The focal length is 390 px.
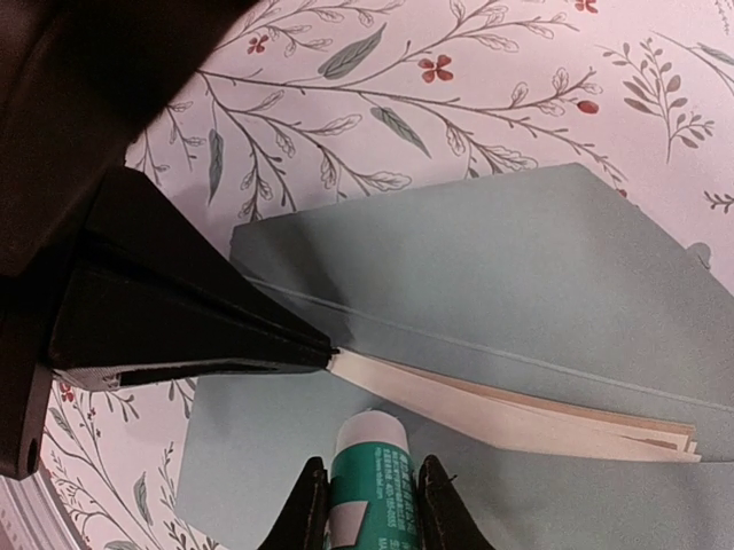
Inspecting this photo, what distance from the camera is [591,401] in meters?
0.103

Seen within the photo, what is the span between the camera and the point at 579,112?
4.57 inches

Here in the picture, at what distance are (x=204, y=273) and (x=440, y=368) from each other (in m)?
0.074

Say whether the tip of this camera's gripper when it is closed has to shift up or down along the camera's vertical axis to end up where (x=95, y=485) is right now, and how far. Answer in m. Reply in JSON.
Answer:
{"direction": "down", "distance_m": 0.060}

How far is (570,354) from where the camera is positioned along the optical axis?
0.107 metres

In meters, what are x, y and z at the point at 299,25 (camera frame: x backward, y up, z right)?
(-0.153, 0.113, -0.031)

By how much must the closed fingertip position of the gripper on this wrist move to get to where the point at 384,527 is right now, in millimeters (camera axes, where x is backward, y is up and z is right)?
(31, 4, 2)

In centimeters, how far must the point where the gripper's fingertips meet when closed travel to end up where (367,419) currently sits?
1.6

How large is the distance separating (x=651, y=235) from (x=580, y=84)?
6.0 centimetres

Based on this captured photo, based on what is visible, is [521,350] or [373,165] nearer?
[521,350]

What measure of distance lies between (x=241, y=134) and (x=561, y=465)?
171mm

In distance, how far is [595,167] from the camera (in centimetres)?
11.2

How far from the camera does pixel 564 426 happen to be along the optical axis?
0.341ft

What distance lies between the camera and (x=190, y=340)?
8.1 cm

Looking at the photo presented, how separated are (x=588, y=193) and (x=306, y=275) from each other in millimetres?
99

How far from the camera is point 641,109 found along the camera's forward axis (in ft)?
0.360

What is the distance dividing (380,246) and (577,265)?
64mm

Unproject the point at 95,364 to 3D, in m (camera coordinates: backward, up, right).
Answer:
(-0.060, -0.018, -0.052)

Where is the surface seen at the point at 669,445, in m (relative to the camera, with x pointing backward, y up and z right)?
(-0.092, -0.056, 0.098)

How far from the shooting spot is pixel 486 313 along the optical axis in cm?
11.6

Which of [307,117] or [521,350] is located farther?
[307,117]

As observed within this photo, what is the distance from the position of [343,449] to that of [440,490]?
0.033 meters

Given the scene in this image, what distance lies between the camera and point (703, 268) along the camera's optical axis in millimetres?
97

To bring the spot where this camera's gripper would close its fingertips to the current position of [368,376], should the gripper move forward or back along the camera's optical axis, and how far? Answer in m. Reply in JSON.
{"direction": "forward", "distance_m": 0.029}

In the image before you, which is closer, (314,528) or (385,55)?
(314,528)
